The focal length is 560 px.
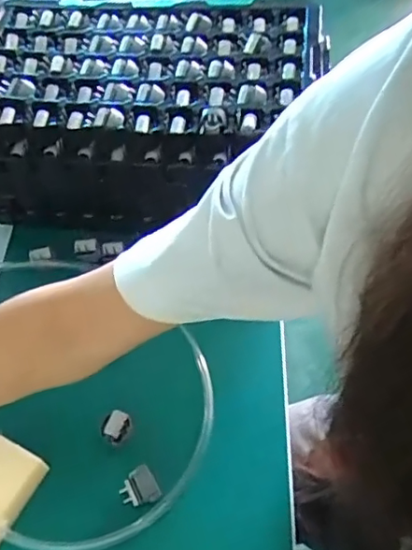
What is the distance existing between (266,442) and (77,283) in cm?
21.4

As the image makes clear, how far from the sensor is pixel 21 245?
2.118 feet

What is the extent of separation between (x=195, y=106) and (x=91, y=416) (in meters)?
0.288

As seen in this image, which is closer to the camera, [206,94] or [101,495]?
[101,495]

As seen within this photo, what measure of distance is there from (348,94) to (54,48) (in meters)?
0.408

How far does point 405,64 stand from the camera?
23.8 cm

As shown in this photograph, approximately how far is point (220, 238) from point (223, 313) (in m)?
0.054

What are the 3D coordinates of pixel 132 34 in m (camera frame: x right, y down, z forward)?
(-0.075, -0.244, 0.571)

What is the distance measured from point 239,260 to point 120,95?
0.914 feet

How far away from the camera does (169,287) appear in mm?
331

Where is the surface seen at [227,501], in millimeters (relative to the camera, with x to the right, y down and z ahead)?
(17, 184, 458)

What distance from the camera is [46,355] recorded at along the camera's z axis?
1.295 ft

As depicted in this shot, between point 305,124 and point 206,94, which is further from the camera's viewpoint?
point 206,94

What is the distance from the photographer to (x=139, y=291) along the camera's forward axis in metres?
0.336

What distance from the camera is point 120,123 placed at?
0.508m

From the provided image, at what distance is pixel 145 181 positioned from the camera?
1.744ft

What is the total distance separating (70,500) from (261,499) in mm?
155

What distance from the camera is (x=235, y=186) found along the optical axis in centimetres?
30.9

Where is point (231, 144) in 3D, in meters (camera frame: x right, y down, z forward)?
(0.023, -0.117, 0.505)

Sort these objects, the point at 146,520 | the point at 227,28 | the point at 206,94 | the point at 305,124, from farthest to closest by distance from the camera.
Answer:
the point at 227,28 → the point at 206,94 → the point at 146,520 → the point at 305,124

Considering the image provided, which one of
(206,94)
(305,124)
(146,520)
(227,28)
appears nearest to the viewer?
(305,124)

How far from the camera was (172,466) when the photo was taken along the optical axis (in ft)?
1.530

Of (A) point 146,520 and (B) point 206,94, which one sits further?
(B) point 206,94
